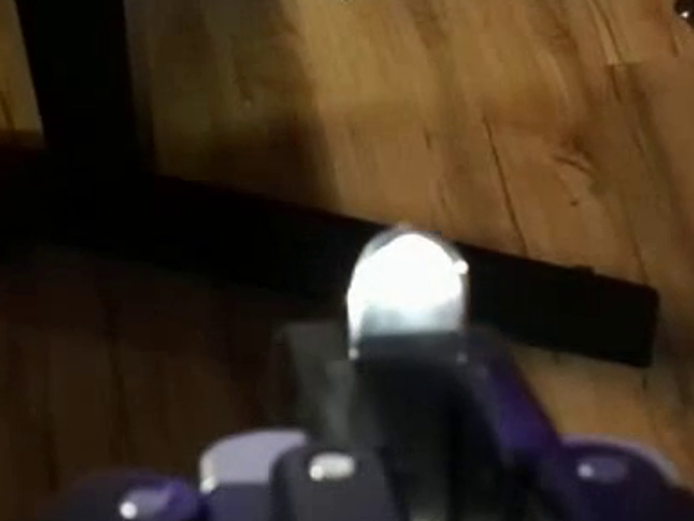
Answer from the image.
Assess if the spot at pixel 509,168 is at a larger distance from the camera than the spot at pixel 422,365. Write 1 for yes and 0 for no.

1

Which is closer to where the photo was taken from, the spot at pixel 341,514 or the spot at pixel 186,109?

the spot at pixel 341,514

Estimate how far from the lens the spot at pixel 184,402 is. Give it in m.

1.18 m

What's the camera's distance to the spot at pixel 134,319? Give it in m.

1.21 m

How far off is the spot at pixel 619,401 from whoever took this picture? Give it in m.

1.22 m

